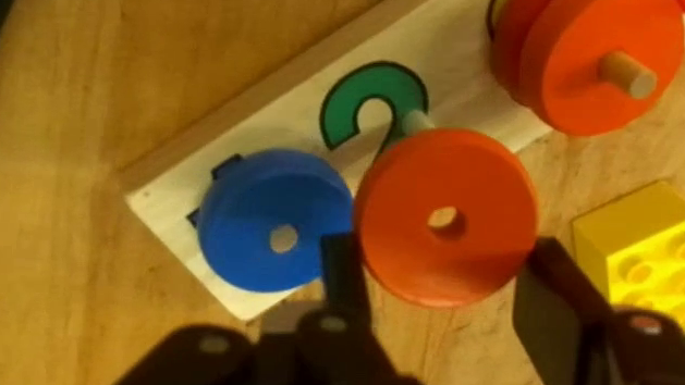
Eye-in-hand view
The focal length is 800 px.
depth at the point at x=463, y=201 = 6.1 inches
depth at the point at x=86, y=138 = 7.1 inches
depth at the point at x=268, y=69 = 7.3 inches
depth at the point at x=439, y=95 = 7.6 inches
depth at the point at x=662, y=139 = 9.6 inches
